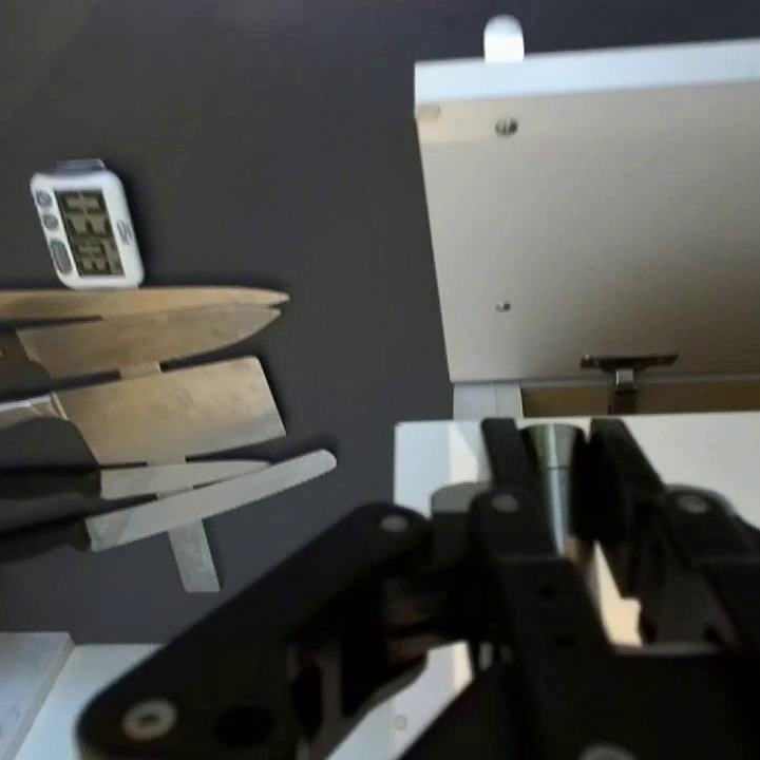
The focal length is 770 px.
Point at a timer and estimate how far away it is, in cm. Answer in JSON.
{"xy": [88, 227], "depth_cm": 52.9}
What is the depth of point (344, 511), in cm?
68.0
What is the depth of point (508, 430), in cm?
15.8
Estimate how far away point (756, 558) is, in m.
0.105
